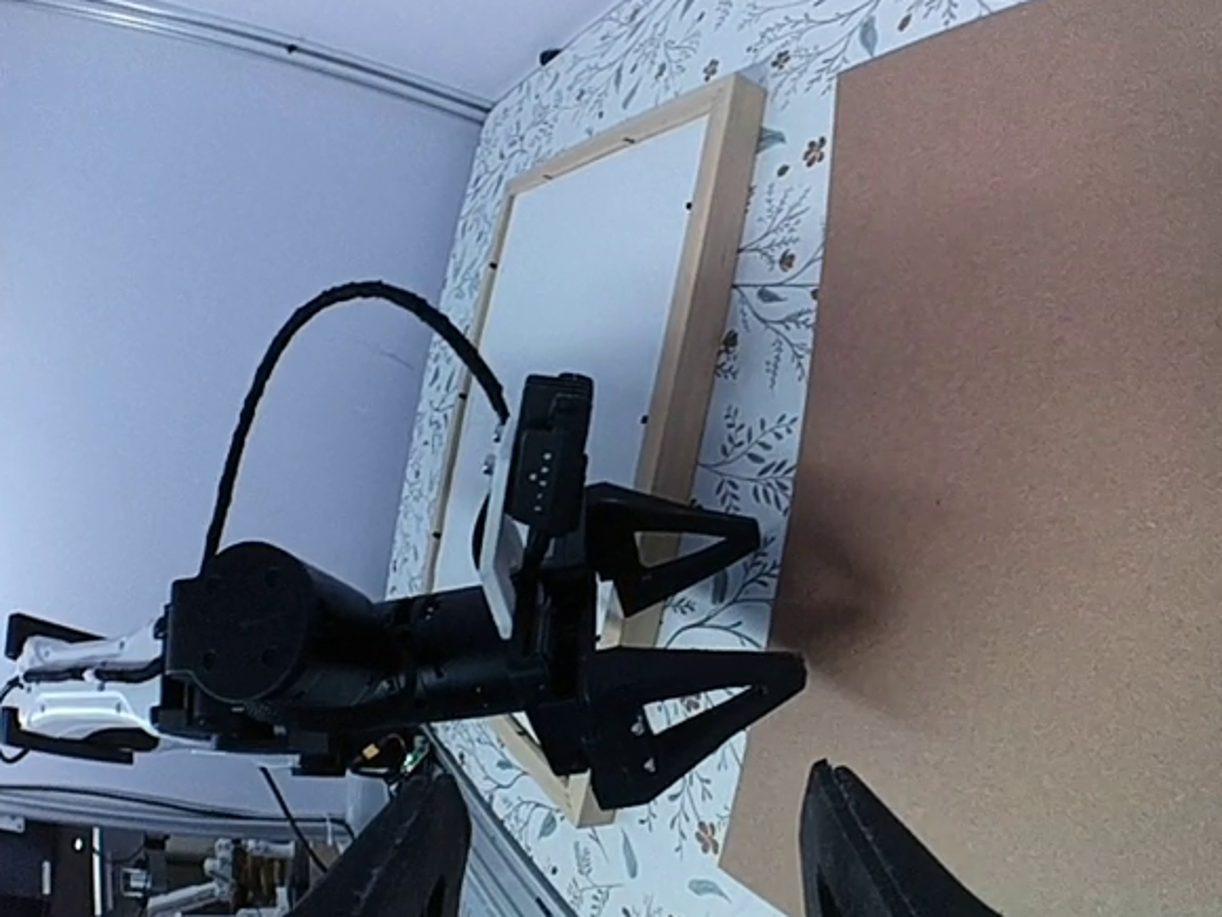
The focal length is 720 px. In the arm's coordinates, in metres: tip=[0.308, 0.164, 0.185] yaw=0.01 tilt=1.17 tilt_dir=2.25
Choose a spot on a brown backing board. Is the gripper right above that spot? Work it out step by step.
Brown backing board: pixel (1033, 591)
Where the gripper would land: (1086, 706)
Gap right in the image: about -0.015 m
Gap up in the image: about 0.041 m
Image right, in the arm's axes = (cos(yaw), sin(yaw)) = (cos(0.01), sin(0.01)) = (1.000, 0.010)
Image up, in the arm's axes = (-sin(yaw), cos(yaw)) = (-0.010, 1.000)
Move = gap right * image right + gap up * image up = -0.015 * (1.000, 0.010) + 0.041 * (-0.010, 1.000) = (-0.015, 0.041) m
New position = tip + move = (0.308, 0.164) + (-0.015, 0.041) = (0.293, 0.205) m
Distance to move = sqrt((-0.015)^2 + 0.041^2) = 0.044 m
Lined up (within 0.02 m)? 0.044 >= 0.02, so no
